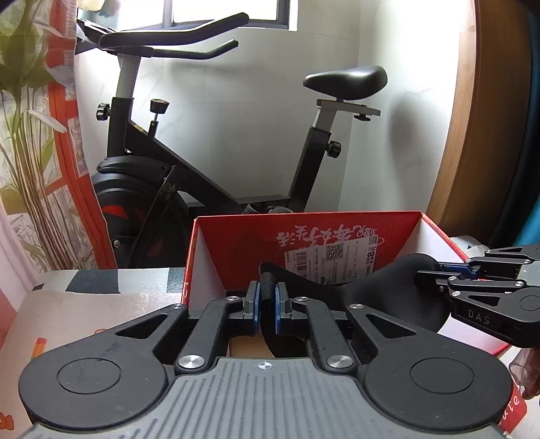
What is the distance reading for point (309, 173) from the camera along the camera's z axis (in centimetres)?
76.4

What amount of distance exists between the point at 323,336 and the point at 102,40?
59.1 cm

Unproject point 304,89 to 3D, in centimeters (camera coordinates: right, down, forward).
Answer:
(14.9, -54.1, 87.8)

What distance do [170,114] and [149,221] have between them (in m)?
0.438

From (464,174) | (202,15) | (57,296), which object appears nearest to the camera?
(57,296)

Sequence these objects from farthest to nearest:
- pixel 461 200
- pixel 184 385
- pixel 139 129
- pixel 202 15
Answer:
pixel 202 15, pixel 139 129, pixel 461 200, pixel 184 385

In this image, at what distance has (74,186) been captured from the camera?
0.461 metres

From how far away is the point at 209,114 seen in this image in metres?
0.884

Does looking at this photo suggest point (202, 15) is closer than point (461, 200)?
No

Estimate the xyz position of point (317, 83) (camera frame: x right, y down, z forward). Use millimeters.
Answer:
(144, -402, 617)

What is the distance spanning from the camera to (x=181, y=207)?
0.761 m

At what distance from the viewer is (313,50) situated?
0.793 meters

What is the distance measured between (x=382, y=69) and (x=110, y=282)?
2.644 feet

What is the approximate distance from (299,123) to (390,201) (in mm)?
470

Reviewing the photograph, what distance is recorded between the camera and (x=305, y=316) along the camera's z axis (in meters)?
0.098

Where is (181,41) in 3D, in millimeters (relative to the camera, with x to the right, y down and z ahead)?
(-155, -341, 350)

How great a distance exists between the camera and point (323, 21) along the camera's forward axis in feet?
2.376

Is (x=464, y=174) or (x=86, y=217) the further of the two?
(x=86, y=217)

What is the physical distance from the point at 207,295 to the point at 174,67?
88.9 centimetres

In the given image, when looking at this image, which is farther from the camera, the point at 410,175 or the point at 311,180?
the point at 311,180

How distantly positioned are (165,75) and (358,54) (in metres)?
0.771

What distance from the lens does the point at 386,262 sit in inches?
13.70

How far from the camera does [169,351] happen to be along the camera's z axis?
2.79 inches
